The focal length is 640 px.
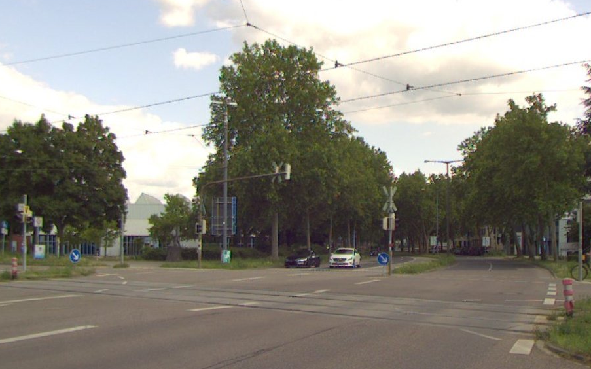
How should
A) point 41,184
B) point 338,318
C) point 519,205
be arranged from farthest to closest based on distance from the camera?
1. point 519,205
2. point 41,184
3. point 338,318

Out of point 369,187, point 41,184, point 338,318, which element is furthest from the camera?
point 369,187

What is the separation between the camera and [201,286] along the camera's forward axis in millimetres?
19761

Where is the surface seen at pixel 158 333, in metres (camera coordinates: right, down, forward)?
(-2.06, 2.13, 9.48)

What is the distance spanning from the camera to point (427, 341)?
8.89 metres

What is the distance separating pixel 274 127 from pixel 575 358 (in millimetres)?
42658

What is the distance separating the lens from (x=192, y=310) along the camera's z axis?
12.4m

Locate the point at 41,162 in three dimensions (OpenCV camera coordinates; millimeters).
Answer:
(-21553, -1742, 55141)

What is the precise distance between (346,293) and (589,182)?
3843cm

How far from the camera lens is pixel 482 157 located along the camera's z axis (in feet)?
195

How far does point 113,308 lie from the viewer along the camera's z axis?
500 inches

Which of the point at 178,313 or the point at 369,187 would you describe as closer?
the point at 178,313

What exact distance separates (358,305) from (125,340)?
21.1 ft

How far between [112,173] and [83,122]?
5969mm

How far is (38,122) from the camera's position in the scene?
56.9m

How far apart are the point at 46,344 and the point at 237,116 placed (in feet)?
157

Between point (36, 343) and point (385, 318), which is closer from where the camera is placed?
point (36, 343)

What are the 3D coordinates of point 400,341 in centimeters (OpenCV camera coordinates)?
(145, 210, 884)

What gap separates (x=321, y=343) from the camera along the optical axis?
8614 mm

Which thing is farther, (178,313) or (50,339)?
(178,313)

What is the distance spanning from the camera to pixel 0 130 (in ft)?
187

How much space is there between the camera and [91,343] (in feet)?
28.2

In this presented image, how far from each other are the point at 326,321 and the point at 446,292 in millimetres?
7935
